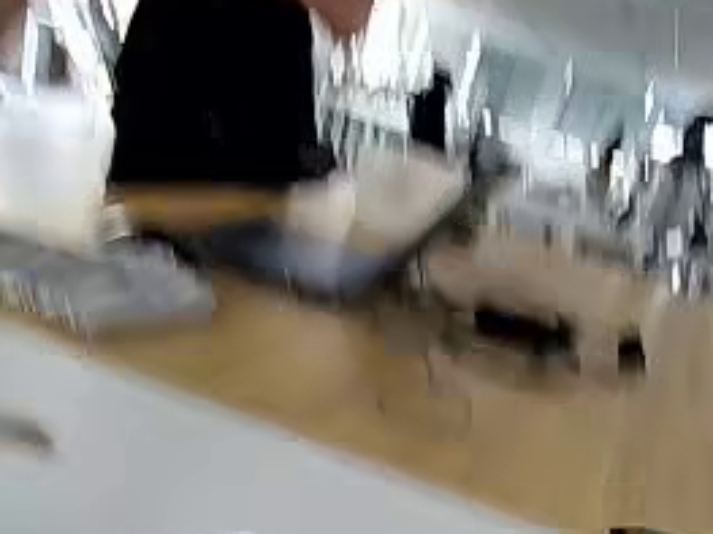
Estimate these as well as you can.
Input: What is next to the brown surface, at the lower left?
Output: A plain white surface is next to it.
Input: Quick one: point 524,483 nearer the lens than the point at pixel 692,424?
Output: Yes
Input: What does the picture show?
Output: A very blurry indoor view of a light brown surface with indistinct objects on it, a white surface in front, and a large black shape behind.
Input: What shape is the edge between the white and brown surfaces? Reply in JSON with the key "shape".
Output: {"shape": "straight line"}
